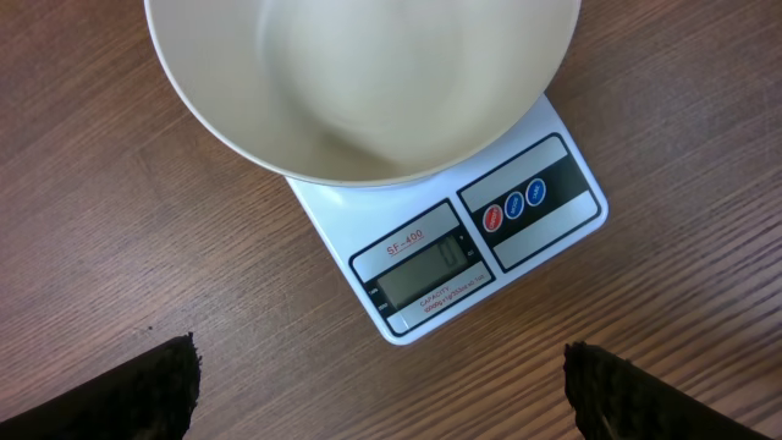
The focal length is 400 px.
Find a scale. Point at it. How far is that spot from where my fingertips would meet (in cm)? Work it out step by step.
Where the fingertips would meet: pixel (387, 361), depth ~ 9.5 cm
Scale: pixel (435, 238), depth ~ 22.8 cm
Ahead = object depth - fingertip depth = 22.8 - 9.5 = 13.3 cm
Right of the fingertips ~ 2.6 cm
Down from the fingertips ~ -2.4 cm
Distance = sqrt(ahead**2 + right**2 + down**2) = sqrt(13.3**2 + 2.6**2 + (-2.4)**2) = 13.8 cm
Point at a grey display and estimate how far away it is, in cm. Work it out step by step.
Location: (438, 263)
Edges: (386, 294), (461, 249)
Size in pixels = sqrt((461 - 386)**2 + (294 - 249)**2) = 87 px
Real size ~ 5.1 cm
Distance = focal length * real size / size in pixels = 400 * 5.1 / 87 = 23.4 cm
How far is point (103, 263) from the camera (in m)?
0.256
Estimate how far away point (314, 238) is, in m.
0.252
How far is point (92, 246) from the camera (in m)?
0.256
